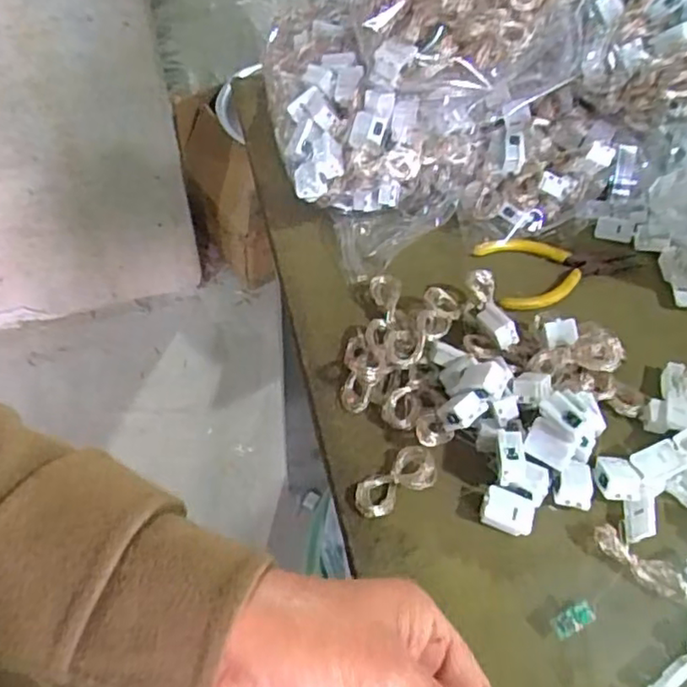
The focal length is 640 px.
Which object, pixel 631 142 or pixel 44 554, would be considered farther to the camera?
pixel 631 142

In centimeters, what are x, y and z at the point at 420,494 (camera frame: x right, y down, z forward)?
(4.3, 8.4, 35.8)

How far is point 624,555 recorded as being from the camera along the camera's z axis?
0.34 m

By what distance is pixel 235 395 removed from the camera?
4.010 ft

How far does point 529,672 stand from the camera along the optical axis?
312 millimetres

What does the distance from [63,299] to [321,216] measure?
3.079 feet

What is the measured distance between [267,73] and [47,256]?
32.16 inches

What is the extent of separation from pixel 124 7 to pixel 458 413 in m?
0.80

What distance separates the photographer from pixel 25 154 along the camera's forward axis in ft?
3.23

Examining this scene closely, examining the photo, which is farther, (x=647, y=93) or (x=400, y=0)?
(x=647, y=93)

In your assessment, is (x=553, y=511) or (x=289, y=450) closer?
(x=553, y=511)

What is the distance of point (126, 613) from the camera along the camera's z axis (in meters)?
0.23

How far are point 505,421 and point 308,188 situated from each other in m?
0.19

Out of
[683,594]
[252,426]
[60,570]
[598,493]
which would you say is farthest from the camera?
[252,426]

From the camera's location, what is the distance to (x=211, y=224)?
1.38 metres

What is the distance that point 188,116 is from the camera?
1280mm

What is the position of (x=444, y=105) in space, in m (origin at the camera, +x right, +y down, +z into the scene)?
(0.068, -0.160, 0.431)

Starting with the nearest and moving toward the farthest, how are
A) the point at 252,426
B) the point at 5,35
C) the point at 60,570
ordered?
the point at 60,570 → the point at 5,35 → the point at 252,426

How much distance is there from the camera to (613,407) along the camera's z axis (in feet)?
1.30

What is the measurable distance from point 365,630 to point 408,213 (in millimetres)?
323

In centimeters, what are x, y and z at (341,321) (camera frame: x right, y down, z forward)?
(-0.1, -1.5, 42.7)

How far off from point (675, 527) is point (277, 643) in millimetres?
248

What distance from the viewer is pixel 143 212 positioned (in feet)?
3.74
